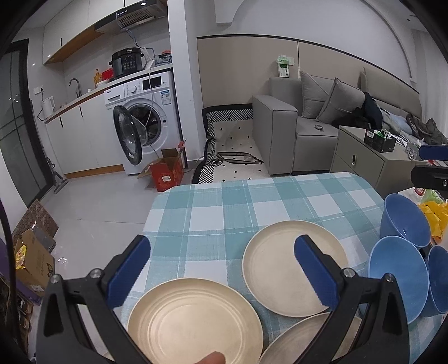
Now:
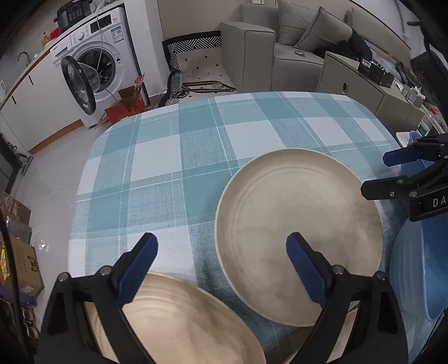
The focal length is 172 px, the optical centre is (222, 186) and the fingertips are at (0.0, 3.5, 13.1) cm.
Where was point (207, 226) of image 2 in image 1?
[237, 261]
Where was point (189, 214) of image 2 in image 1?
[227, 253]
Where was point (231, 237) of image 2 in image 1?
[251, 267]
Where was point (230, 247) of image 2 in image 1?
[250, 272]
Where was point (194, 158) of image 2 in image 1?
[232, 223]
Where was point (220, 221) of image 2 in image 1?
[245, 258]
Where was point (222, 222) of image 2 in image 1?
[246, 259]
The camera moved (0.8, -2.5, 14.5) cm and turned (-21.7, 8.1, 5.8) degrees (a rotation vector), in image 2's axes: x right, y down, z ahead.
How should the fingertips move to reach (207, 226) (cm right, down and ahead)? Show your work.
Match in image 1: (237, 261)
Lens distortion: too large to triangulate
Depth by eye ≈ 18.0 cm
Right of the camera ≈ -1.7 cm
Down from the camera ≈ 4.3 cm
Offset = (right, down, depth) - fingertips = (-1.7, 4.3, 18.0) - (0.0, 3.5, 13.1) = (-1.7, 0.8, 4.9) cm
Between the fingers? no
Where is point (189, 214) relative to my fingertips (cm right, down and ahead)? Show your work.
Match in image 1: (227, 253)
Lens distortion: too large to triangulate
Depth by eye ≈ 18.9 cm
Right of the camera = (x - centre x) × depth / focal length = (189 - 222) × 18.9 / 172 = -3.6 cm
Down from the camera = (y - centre y) × depth / focal length = (214 - 186) × 18.9 / 172 = 3.1 cm
Offset = (right, down, depth) - fingertips = (-3.6, 3.1, 18.9) - (0.0, 3.5, 13.1) = (-3.6, -0.4, 5.8) cm
Between the fingers? no
